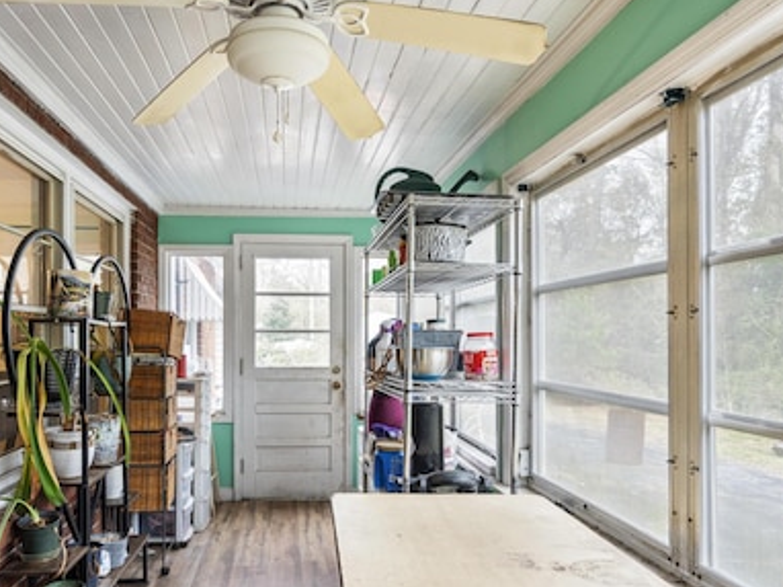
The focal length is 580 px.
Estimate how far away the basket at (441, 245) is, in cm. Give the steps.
Endpoints: (413, 242), (468, 242)
Real size ~ 22.0 cm
Size in pixels = 468 - 413 = 55 px
Distance = focal length * real size / size in pixels = 580 * 22.0 / 55 = 232.0 cm
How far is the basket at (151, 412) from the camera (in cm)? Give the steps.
Endpoints: (126, 413), (176, 413)
Real size ~ 26.0 cm
Size in pixels = 176 - 126 = 50 px
Distance = focal length * real size / size in pixels = 580 * 26.0 / 50 = 301.6 cm
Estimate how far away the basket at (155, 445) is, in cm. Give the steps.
Endpoints: (129, 446), (176, 446)
Real size ~ 24.8 cm
Size in pixels = 176 - 129 = 47 px
Distance = focal length * real size / size in pixels = 580 * 24.8 / 47 = 306.0 cm
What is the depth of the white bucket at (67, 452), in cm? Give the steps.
Endpoints: (63, 429), (64, 483)
Real size ~ 19.6 cm
Size in pixels = sqrt((64 - 63)**2 + (483 - 429)**2) = 54 px
Distance = focal length * real size / size in pixels = 580 * 19.6 / 54 = 210.5 cm
